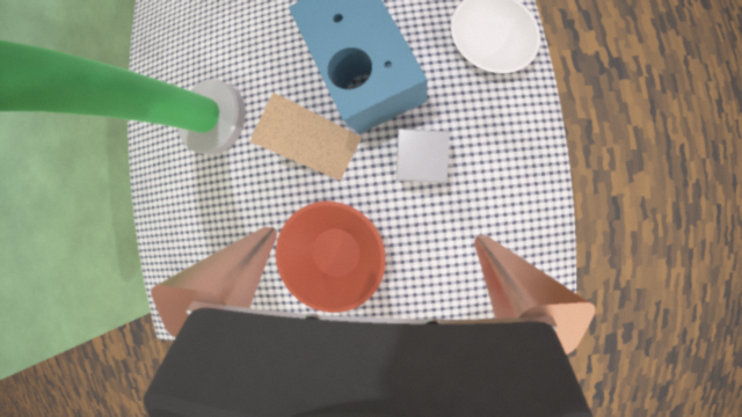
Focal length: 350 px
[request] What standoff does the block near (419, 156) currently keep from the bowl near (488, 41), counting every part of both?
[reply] 7.8 centimeters
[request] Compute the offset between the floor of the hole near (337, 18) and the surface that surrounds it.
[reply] 1.2 centimeters
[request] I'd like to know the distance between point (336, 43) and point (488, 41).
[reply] 16.8 centimeters
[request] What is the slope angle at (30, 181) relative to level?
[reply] 90°
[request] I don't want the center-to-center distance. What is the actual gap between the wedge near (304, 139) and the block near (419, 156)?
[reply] 4.1 centimeters
